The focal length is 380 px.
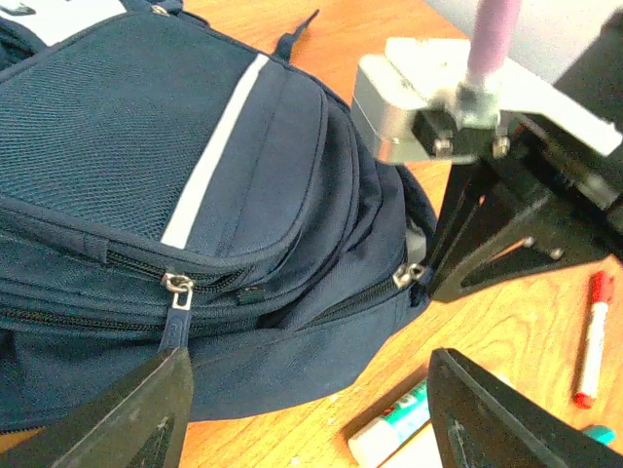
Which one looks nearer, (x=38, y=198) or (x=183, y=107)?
(x=38, y=198)

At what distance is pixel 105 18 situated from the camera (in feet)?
0.843

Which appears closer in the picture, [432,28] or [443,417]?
[443,417]

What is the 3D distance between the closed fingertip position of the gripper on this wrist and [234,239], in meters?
0.089

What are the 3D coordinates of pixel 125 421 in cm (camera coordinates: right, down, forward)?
(-3.0, 3.1, 6.2)

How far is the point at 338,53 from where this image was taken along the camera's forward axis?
45.4 centimetres

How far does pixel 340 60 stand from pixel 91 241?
38.3 centimetres

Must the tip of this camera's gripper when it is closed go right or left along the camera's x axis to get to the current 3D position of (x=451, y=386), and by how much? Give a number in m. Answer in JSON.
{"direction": "right", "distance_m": 0.029}

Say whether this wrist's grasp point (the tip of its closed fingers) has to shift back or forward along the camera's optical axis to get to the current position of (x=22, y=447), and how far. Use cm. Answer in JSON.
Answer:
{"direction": "back", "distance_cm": 4.1}

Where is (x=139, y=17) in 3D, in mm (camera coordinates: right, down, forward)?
(-113, -147, 253)

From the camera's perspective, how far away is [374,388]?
24.7 centimetres

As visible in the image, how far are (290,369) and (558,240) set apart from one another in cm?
13.3

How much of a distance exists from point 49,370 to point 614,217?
8.39 inches

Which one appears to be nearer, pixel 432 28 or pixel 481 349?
pixel 481 349

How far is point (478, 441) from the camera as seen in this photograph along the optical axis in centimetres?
6.8

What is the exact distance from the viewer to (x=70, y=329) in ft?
0.499

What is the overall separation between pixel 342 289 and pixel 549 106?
0.113 meters

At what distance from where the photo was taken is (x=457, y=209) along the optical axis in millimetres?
178

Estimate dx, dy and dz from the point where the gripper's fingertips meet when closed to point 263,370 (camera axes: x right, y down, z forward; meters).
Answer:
(-0.022, 0.030, 0.087)

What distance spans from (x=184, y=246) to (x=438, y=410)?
0.114 metres

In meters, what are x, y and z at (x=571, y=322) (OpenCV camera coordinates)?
(0.225, 0.073, 0.321)

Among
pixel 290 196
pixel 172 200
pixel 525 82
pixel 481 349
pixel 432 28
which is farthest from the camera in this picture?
pixel 432 28

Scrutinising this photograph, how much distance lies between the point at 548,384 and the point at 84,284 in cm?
31.4

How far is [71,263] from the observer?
151 mm

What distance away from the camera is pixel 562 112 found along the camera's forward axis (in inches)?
4.95

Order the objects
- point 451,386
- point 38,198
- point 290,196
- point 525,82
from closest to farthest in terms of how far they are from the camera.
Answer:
1. point 451,386
2. point 525,82
3. point 38,198
4. point 290,196

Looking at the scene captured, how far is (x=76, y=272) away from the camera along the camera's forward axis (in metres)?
0.150
